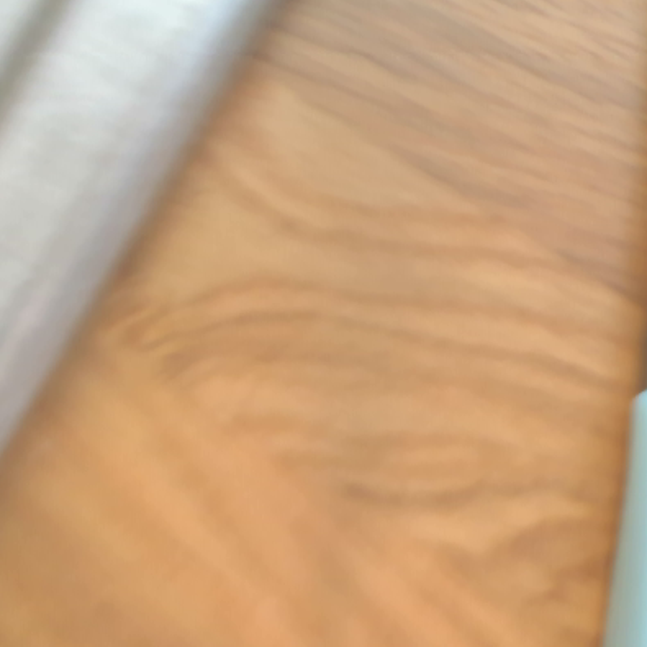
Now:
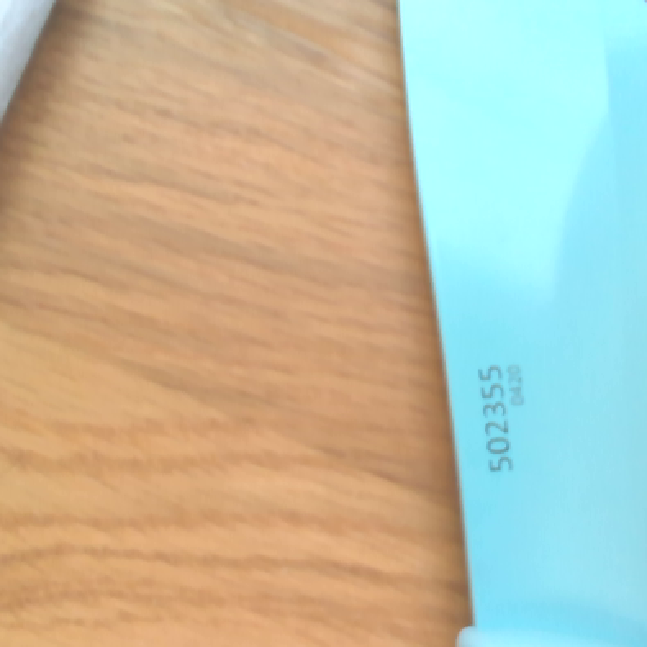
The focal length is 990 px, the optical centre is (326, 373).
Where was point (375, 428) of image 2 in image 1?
[614, 243]
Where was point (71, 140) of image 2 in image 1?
out of view
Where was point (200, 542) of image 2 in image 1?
[439, 325]
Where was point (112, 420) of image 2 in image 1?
[376, 201]
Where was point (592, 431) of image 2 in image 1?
out of view
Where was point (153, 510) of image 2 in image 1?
[401, 289]
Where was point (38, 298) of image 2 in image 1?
[325, 75]
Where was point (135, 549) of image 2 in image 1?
[380, 323]
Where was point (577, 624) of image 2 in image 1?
out of view
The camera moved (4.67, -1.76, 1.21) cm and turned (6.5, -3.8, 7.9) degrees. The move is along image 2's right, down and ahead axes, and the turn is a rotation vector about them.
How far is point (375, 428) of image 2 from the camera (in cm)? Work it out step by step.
Same point in image 1: (614, 243)
Lens distortion: small
Without the rotation = (614, 243) rotated by (-6.5, 3.8, -7.9) degrees = (670, 311)
Shift in x = 670 − 375 = 295 px
Pixels from centre = 670 − 326 = 344 px
Depth = (focal length × move right − pixels from centre × move ahead) / shift = (990 × 4.67 − 344 × 1.21) / 295 = (4623.3 − 416.24) / 295 = 4207.06 / 295 = 14.3 cm
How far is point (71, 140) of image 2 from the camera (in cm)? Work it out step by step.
Same point in image 1: out of view, so can't triangulate
Depth ≈ 14.4 cm
